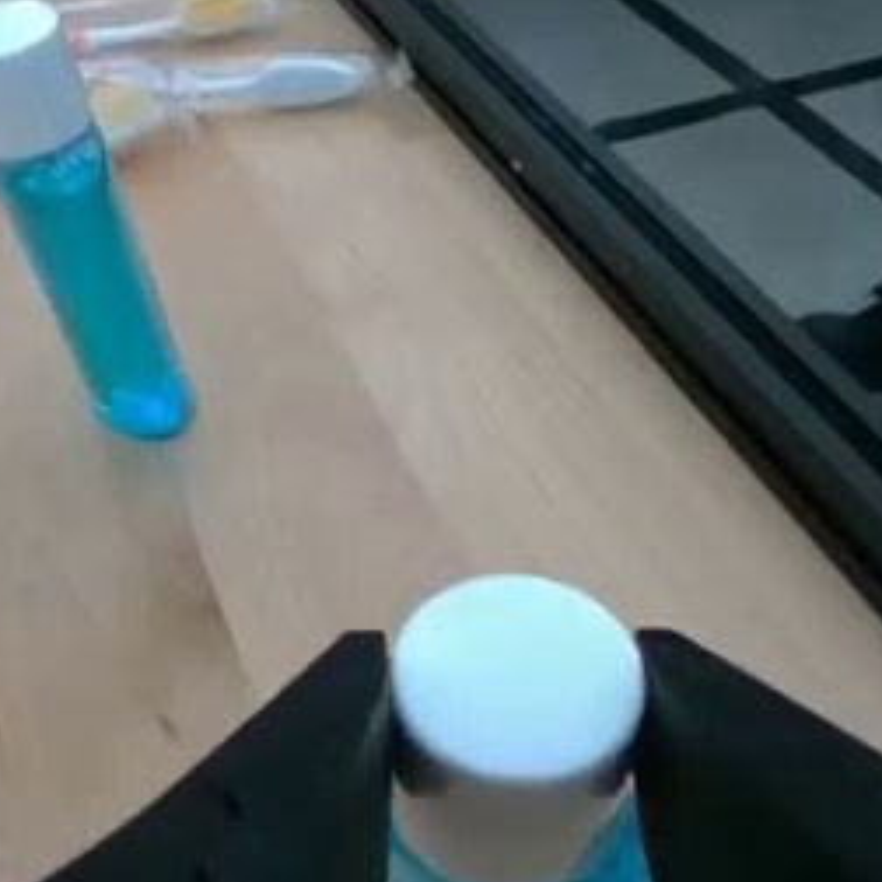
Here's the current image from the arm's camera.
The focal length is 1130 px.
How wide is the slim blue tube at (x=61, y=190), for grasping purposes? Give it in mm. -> For the slim blue tube at (x=61, y=190), the width is 21 millimeters.
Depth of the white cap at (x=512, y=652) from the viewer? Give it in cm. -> The white cap at (x=512, y=652) sits 10 centimeters from the camera.
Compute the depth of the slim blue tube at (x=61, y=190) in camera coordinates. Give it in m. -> Seen from the camera, the slim blue tube at (x=61, y=190) lies at a depth of 0.21 meters.
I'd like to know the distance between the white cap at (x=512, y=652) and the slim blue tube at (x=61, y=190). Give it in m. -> Between the white cap at (x=512, y=652) and the slim blue tube at (x=61, y=190), the distance is 0.15 meters.
